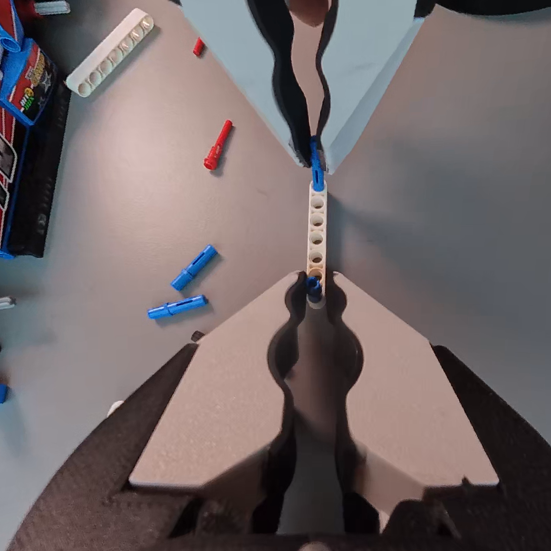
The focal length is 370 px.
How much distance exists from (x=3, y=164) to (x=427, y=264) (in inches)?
7.44

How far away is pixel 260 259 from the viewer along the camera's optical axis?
0.165m

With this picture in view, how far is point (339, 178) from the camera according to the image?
170 mm

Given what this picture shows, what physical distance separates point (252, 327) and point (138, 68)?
173 millimetres

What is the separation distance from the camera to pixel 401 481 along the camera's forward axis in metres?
0.060

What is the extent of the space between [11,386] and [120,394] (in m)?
0.048

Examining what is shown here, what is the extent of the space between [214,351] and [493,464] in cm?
6.6

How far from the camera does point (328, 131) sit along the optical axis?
0.405 ft

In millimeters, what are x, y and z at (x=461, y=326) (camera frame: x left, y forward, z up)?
(-74, 139, -21)

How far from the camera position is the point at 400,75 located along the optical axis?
182mm

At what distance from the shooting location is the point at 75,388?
0.161 metres

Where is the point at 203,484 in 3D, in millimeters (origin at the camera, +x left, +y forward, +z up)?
(12, 62, -36)

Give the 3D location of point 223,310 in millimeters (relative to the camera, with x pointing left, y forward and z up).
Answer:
(20, 160, -16)

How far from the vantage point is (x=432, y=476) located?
0.059m

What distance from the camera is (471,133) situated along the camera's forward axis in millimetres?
165

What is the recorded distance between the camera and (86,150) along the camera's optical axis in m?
0.201
